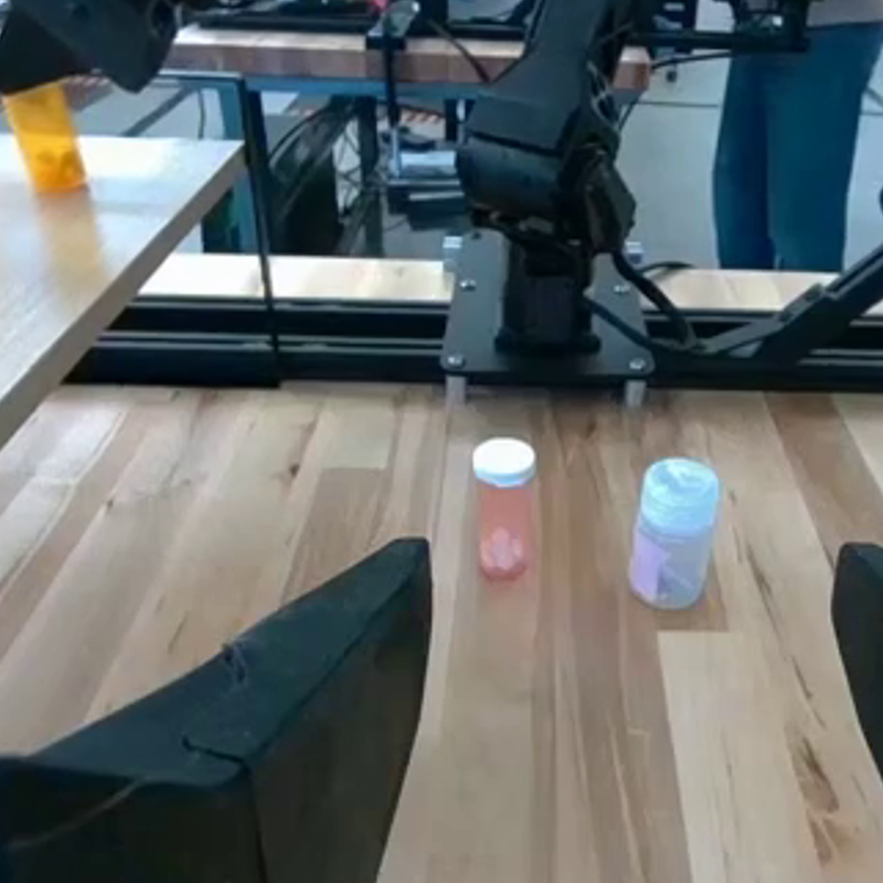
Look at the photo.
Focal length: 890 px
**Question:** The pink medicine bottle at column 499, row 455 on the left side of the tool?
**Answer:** Yep.

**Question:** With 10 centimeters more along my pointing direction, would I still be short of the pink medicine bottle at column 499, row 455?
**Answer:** Yep.

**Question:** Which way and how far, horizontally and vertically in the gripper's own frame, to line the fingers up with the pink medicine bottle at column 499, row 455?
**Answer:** 4.1 centimeters to the left, 8.4 centimeters down.

